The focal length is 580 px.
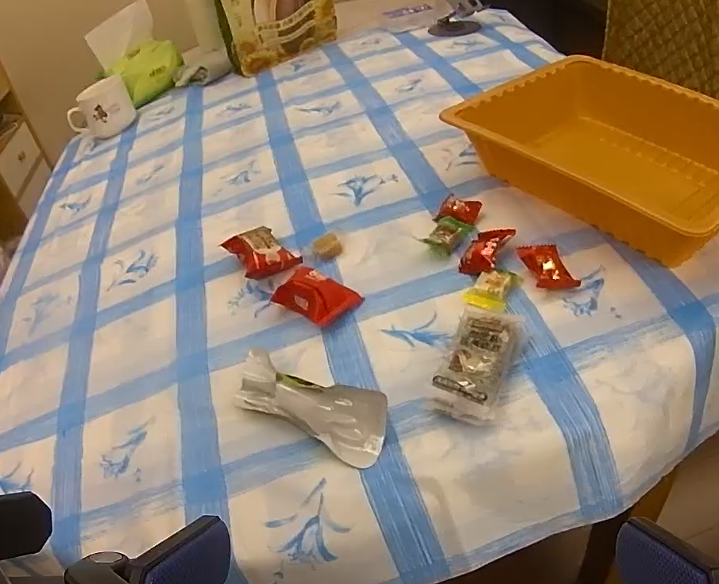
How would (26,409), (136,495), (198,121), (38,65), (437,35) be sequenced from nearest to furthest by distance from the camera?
1. (136,495)
2. (26,409)
3. (198,121)
4. (437,35)
5. (38,65)

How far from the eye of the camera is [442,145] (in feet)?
1.990

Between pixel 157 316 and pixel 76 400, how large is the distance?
102 mm

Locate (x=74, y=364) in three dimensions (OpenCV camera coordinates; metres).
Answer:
(-0.256, 0.056, 0.485)

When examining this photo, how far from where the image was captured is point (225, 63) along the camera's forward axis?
94.0cm

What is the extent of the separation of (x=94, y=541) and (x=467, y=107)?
0.470 m

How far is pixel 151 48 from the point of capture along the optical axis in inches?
38.31

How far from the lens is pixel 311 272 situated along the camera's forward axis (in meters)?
0.455

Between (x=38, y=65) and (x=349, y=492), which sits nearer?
(x=349, y=492)

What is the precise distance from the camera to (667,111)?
1.678 ft

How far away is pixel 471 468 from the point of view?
1.065 ft

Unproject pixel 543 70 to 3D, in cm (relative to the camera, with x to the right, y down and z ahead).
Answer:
(18.3, -23.6, 56.9)

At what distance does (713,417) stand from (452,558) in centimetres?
24.4

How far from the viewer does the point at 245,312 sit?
476mm

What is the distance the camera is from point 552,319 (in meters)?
0.398

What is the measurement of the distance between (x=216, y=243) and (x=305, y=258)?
4.27 inches

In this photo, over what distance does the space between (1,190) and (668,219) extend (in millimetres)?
1528

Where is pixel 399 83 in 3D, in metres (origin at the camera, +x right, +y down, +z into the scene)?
(0.047, -0.278, 0.757)

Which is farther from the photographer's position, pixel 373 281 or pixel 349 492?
pixel 373 281

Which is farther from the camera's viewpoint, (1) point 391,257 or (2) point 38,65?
(2) point 38,65

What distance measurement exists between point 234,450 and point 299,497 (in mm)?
62

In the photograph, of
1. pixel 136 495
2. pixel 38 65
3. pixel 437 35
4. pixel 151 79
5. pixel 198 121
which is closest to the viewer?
pixel 136 495

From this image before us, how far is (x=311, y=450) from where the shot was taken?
0.361 meters
